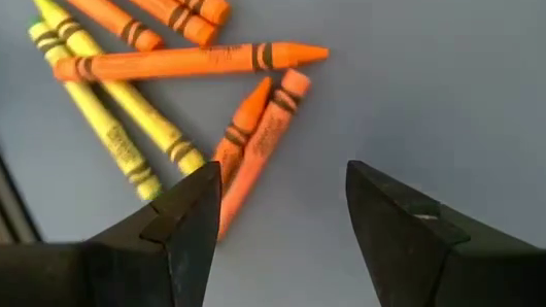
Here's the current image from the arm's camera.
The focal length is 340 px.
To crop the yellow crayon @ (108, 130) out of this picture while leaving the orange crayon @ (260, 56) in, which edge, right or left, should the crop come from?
left
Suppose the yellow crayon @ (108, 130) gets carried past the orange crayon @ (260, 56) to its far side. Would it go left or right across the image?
right
